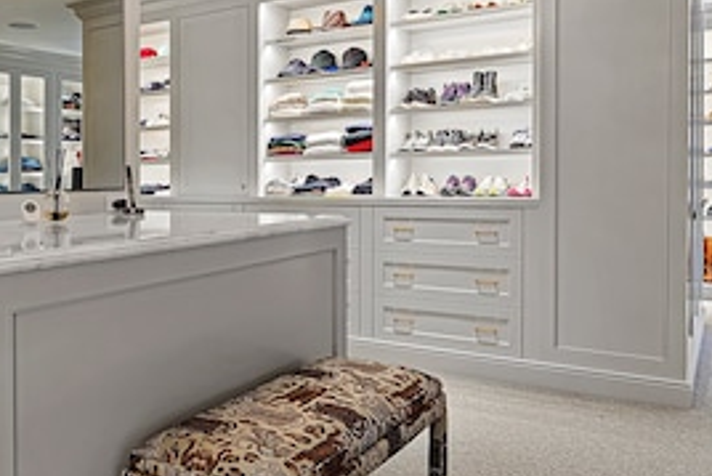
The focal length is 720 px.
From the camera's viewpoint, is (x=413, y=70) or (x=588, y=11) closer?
(x=588, y=11)

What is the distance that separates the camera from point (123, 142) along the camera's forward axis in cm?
308

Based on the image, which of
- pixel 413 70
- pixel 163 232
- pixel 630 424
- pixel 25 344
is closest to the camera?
pixel 25 344

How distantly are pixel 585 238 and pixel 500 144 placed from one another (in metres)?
0.91

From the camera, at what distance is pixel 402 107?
187 inches

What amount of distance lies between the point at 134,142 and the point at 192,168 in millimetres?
2406

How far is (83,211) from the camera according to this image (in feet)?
9.56

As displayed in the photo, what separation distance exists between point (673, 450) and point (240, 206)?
324cm

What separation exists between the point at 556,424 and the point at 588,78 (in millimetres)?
1801

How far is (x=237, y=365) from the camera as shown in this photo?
2.12 m

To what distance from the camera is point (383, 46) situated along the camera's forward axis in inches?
184

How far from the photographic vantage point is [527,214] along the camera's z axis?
13.6ft

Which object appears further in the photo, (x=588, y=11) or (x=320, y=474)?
(x=588, y=11)

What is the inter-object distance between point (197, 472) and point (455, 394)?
2.54 metres

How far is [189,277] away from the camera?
1895 mm

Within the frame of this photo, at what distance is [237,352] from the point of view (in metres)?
2.12

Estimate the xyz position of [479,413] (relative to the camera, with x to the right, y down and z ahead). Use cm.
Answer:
(59, 85, 363)

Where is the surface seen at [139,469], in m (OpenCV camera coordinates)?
(-0.50, 0.53, 1.63)

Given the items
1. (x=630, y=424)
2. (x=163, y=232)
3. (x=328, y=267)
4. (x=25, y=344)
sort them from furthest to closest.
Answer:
(x=630, y=424) → (x=328, y=267) → (x=163, y=232) → (x=25, y=344)

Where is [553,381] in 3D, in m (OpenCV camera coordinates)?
(1.06, 0.78, 4.10)

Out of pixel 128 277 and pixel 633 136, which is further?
pixel 633 136

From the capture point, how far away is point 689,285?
4.10 meters

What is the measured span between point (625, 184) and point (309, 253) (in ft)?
6.94
